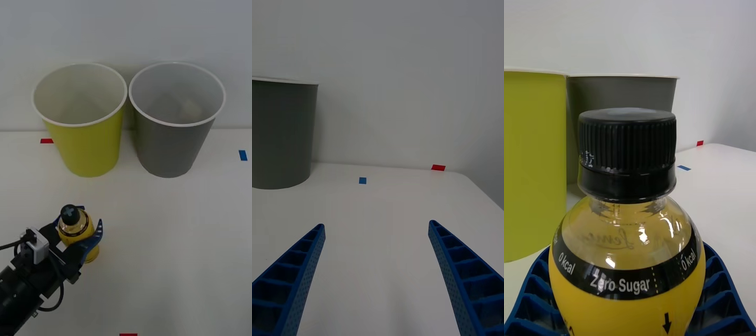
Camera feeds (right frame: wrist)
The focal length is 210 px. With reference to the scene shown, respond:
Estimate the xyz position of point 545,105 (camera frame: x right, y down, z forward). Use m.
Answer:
(-0.092, -0.070, 0.226)

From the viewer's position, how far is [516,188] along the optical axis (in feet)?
0.769

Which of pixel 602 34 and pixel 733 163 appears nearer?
pixel 602 34

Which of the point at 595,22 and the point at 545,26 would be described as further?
the point at 595,22

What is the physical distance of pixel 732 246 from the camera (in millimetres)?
298

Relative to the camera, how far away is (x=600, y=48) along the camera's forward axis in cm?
44.0

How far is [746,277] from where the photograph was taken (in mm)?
249

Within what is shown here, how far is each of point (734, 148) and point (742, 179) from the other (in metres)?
0.296

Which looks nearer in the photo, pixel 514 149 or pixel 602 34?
pixel 514 149

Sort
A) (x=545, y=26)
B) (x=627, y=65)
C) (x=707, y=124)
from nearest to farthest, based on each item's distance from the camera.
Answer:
(x=545, y=26) < (x=627, y=65) < (x=707, y=124)

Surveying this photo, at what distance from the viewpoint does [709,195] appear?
43.7cm

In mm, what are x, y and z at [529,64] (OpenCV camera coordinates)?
(-178, -187, 366)

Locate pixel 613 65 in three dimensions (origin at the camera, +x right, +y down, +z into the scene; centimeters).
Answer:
(-3.6, -23.7, 47.1)

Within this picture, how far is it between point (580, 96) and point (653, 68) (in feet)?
1.008

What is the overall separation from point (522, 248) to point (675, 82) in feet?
1.109

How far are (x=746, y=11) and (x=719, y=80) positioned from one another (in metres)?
0.221

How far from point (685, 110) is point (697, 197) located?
13.61 inches

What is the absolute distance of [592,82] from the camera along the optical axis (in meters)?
0.288

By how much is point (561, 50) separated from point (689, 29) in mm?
376

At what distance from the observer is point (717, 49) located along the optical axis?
0.657 metres

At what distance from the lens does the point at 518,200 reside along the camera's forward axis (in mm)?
242

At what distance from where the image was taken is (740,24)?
68.0cm

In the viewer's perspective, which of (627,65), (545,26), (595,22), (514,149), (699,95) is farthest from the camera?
(699,95)
